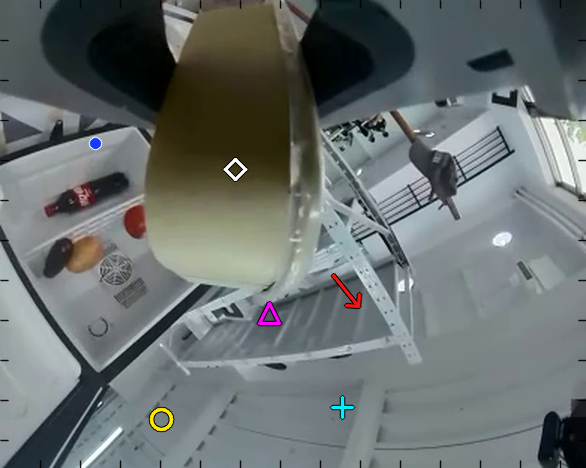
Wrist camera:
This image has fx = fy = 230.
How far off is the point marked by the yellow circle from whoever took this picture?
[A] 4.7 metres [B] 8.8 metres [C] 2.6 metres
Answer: C
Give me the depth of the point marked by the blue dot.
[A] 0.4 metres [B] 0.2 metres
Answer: A
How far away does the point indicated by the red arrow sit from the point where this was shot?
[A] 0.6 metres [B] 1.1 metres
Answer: B
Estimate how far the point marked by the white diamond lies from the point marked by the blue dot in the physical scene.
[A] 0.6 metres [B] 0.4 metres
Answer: A
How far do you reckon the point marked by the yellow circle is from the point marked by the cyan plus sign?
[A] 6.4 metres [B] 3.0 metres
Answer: B
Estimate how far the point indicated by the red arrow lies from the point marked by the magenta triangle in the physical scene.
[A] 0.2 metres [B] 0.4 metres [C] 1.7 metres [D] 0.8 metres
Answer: D
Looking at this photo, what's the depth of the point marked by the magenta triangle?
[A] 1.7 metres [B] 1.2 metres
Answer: A
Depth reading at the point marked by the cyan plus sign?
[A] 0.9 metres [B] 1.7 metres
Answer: B
